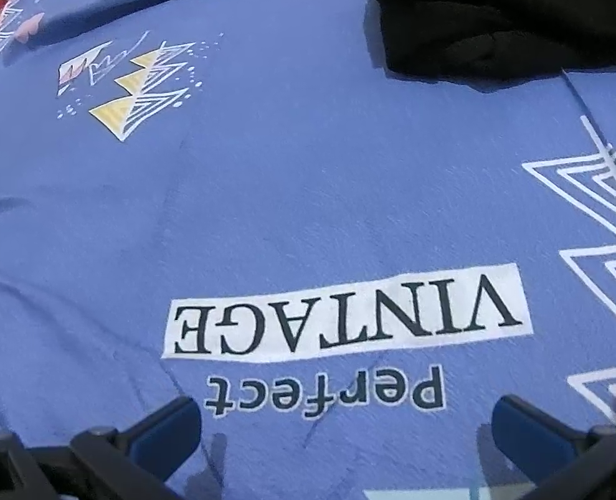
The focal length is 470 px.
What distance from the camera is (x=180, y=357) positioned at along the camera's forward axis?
198 mm

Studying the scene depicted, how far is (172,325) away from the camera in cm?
21.0

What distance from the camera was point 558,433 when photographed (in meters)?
0.093

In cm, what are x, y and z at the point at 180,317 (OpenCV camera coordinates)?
(-6.0, 3.1, 21.1)

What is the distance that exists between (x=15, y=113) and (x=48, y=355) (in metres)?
0.348

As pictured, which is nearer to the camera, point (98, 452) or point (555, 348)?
point (98, 452)

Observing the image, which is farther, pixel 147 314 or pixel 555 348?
pixel 147 314

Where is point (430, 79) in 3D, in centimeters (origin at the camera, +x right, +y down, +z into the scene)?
(7.4, -10.9, 27.1)

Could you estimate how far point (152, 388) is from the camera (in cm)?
18.9

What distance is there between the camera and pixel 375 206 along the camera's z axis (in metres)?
0.223

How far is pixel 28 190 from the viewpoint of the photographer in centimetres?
31.1

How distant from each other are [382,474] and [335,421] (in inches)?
1.07

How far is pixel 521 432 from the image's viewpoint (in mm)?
111

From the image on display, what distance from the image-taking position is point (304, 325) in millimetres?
195

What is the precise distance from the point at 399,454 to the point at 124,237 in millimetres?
189

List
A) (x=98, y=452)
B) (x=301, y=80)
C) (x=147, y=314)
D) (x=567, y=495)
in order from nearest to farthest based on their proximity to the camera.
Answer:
(x=567, y=495)
(x=98, y=452)
(x=147, y=314)
(x=301, y=80)

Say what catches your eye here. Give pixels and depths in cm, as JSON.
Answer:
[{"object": "blue printed bedsheet", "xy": [309, 188], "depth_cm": 24.0}]

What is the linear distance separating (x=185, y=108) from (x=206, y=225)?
119 millimetres
